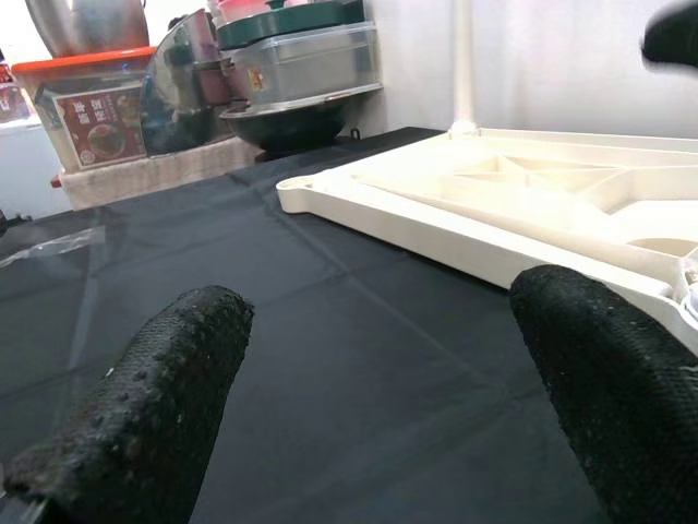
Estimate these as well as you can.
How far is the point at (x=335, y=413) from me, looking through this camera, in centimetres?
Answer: 23.9 cm
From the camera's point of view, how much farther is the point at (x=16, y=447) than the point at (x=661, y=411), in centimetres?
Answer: 18.6 cm
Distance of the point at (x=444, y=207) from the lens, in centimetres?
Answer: 40.6 cm
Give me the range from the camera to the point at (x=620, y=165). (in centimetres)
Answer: 52.0 cm
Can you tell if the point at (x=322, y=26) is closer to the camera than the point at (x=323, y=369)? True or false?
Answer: false
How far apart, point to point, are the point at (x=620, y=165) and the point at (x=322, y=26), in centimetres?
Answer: 70.7 cm
